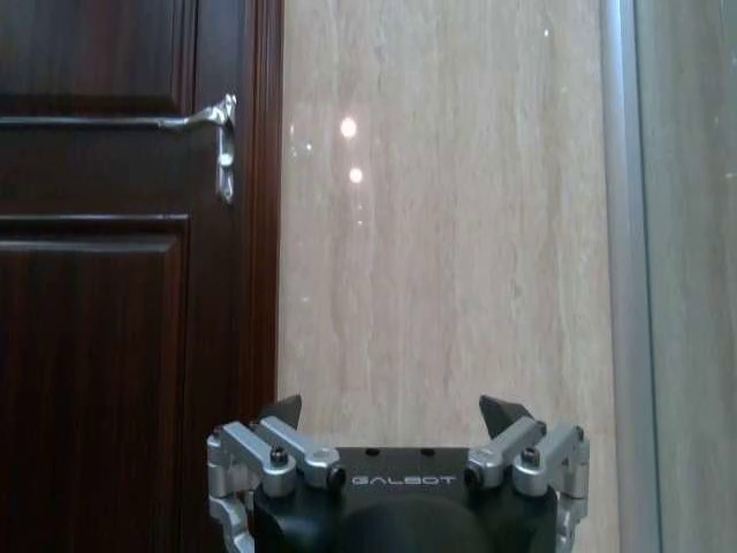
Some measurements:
At what distance from the camera does the point at column 608, row 307 appear? I need it in m. Leave out the unit. Answer: 0.561
Depth reading at the point at column 526, row 29? I need it in m. Leave out the unit. Answer: 0.591
How far is the point at column 647, row 423 from where the picture was taken? I need it in m. Leave out the unit. Answer: 0.511
